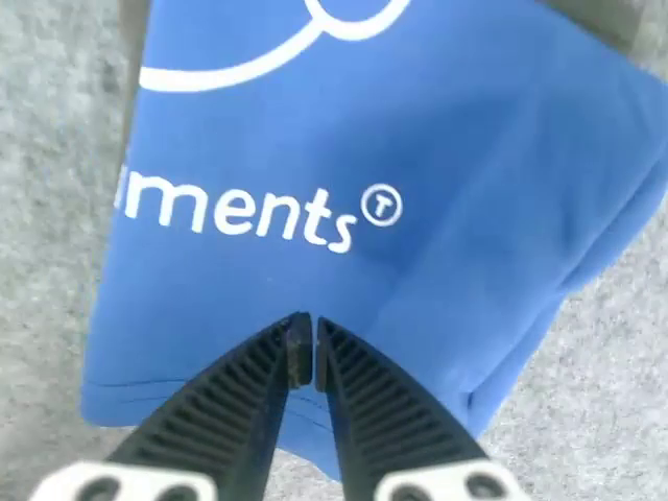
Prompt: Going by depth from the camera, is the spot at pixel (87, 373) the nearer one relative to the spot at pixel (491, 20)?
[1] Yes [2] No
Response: [2] No

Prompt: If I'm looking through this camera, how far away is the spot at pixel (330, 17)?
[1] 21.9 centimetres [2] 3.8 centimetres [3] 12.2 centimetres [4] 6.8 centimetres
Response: [3] 12.2 centimetres

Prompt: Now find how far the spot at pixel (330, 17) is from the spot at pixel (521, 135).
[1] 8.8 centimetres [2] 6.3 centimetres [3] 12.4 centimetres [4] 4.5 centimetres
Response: [2] 6.3 centimetres

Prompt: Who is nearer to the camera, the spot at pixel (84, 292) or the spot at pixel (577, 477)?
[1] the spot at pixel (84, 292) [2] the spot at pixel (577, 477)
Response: [1] the spot at pixel (84, 292)

